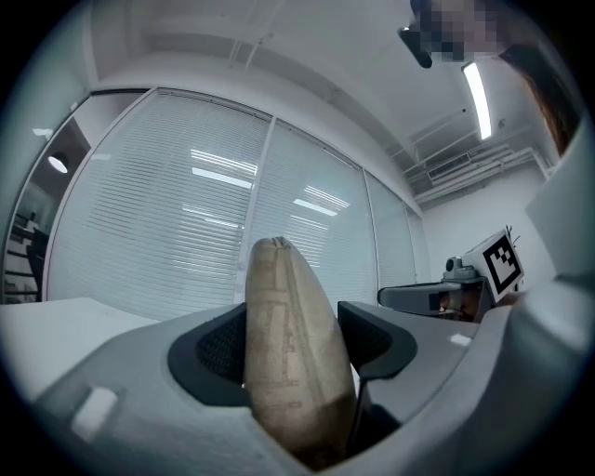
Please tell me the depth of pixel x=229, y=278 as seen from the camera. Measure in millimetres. 581 millimetres
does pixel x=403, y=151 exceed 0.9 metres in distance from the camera yes
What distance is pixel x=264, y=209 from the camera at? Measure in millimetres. 759 millimetres
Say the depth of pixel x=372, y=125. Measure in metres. 1.838 metres
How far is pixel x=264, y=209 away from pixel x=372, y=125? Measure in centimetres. 248.6 centimetres
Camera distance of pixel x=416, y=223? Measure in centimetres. 223.0 centimetres
